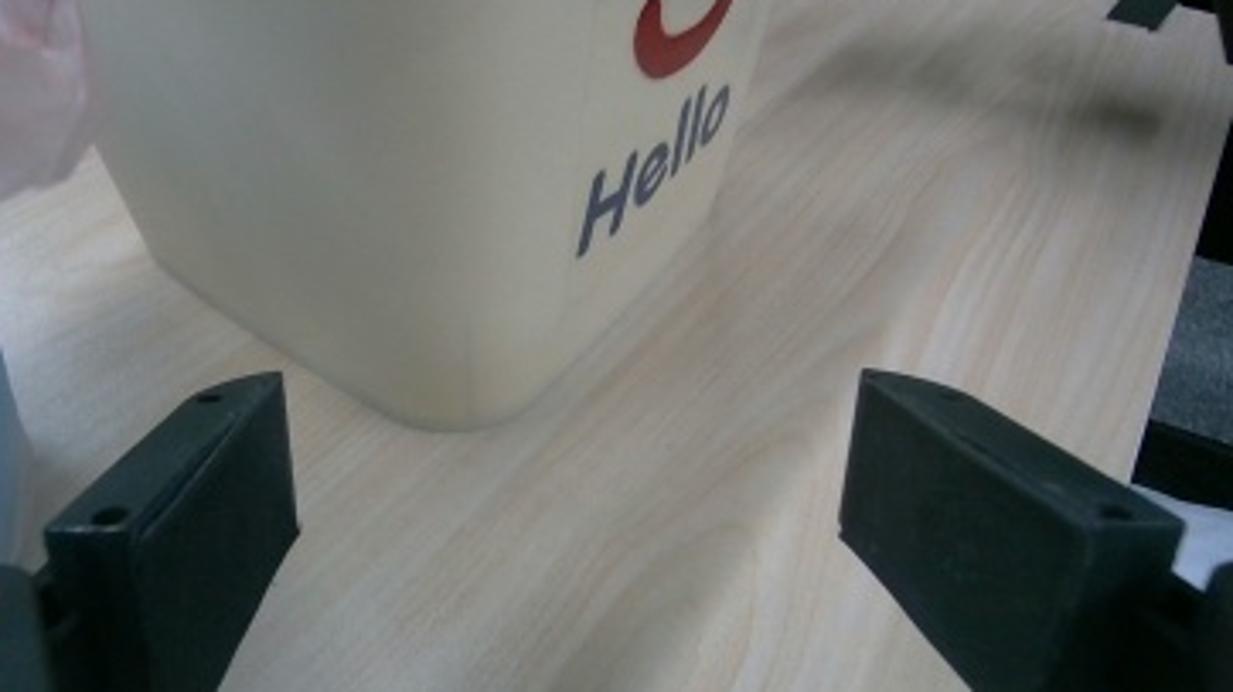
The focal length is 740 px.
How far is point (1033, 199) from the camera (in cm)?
24.5
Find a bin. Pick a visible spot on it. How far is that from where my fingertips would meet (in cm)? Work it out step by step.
Where the fingertips would meet: at (573, 407), depth ≈ 11.4 cm
Bin: at (417, 127), depth ≈ 11.7 cm
Forward = object depth − fingertip depth = 11.7 − 11.4 = 0.3 cm
Right of the fingertips ≈ -2.4 cm
Down from the fingertips ≈ -4.4 cm
Total distance = √(forward² + right² + down²) = √(0.3² + (-2.4)² + (-4.4)²) = 5.0 cm
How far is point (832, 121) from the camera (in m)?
0.279
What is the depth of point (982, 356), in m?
0.195
